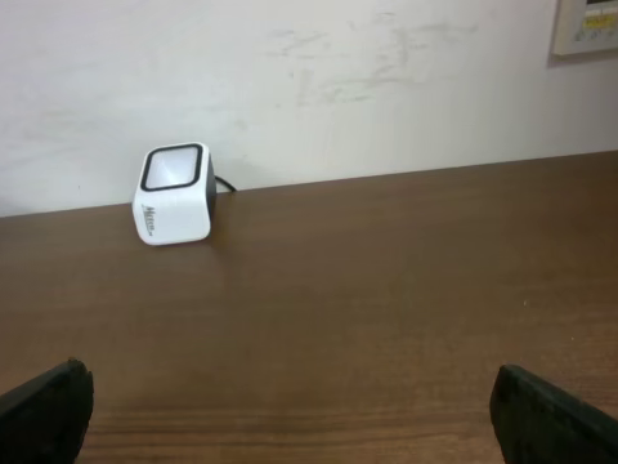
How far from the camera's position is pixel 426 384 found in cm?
29.9

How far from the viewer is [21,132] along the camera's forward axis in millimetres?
582

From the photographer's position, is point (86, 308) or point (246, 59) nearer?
point (86, 308)

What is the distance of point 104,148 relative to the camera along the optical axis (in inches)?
23.55

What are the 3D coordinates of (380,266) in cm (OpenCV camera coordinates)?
(7.2, 3.5, 43.0)

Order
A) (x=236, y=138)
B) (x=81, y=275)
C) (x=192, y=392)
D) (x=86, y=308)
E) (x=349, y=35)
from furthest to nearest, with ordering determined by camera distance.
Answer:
1. (x=236, y=138)
2. (x=349, y=35)
3. (x=81, y=275)
4. (x=86, y=308)
5. (x=192, y=392)

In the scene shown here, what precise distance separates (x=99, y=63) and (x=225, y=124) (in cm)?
18.3

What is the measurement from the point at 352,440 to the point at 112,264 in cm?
35.1

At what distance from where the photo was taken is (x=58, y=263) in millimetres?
500

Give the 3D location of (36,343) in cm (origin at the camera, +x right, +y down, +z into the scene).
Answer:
(-25.4, 10.4, 37.5)

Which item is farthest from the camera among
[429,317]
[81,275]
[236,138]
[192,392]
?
[236,138]

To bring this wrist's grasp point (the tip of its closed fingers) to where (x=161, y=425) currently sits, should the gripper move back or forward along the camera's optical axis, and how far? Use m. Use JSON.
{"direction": "forward", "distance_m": 0.193}

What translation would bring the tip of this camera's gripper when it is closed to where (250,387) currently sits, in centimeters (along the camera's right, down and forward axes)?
(-3.9, 8.2, 21.6)

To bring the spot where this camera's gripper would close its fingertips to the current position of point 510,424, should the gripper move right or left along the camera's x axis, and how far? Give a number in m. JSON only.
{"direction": "right", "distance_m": 0.047}

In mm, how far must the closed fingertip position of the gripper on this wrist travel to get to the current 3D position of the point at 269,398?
224

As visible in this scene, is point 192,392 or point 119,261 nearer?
point 192,392

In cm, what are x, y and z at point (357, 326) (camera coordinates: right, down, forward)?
(4.0, 8.0, 35.6)

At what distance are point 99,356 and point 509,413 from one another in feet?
1.156

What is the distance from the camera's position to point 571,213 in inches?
19.02

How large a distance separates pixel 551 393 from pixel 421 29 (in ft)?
1.807

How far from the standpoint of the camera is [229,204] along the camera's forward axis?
1.952ft

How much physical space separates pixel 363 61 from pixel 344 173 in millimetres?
159

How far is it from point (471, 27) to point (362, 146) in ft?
0.662

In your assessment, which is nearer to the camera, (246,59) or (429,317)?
(429,317)

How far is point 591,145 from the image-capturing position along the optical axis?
620 millimetres

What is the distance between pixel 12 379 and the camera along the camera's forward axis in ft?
1.108

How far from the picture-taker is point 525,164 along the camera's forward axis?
611 millimetres
